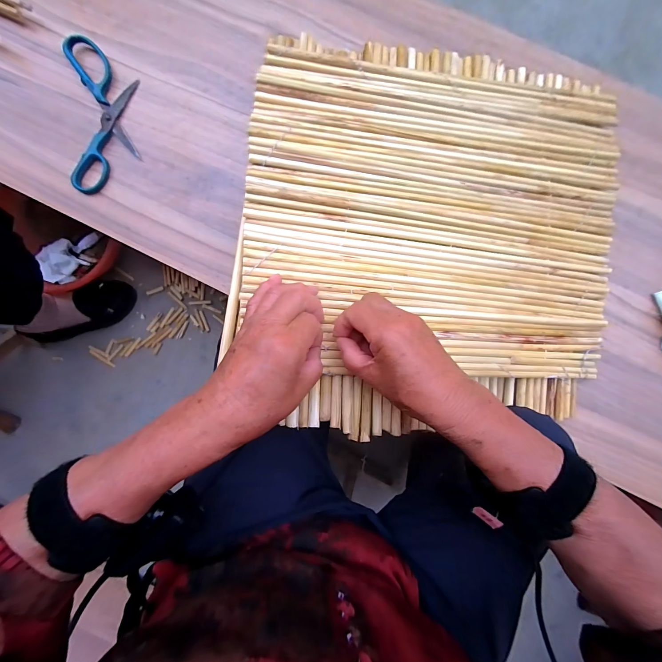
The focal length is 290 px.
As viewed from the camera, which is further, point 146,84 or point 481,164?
point 146,84

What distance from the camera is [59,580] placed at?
0.175 meters

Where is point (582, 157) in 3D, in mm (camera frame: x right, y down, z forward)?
(318, -219, 371)

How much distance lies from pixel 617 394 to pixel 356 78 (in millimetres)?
502

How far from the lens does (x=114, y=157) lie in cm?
40.7

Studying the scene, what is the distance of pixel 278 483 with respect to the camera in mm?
315

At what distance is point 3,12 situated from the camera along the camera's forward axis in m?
0.394

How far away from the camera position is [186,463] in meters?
0.191

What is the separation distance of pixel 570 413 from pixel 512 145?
0.343 metres

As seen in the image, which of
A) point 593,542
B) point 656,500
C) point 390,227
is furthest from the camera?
point 656,500

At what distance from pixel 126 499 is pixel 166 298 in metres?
0.589

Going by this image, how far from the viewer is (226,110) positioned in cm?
40.7

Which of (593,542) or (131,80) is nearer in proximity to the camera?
(593,542)

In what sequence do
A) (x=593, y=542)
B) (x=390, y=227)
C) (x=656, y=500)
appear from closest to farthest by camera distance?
(x=593, y=542) < (x=390, y=227) < (x=656, y=500)

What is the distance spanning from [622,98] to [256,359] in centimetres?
57.5

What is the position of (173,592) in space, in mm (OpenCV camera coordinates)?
(-133, 222, 249)

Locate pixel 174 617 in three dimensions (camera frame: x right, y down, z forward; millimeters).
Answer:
(-99, 182, 186)

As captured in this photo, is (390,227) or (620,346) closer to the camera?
(390,227)

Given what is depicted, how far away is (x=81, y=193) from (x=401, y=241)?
0.440 metres

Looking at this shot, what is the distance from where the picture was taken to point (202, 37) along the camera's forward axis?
1.321 feet

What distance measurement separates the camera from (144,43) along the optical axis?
40.7 centimetres

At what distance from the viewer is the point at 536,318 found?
350mm

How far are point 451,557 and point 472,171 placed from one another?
42.5cm
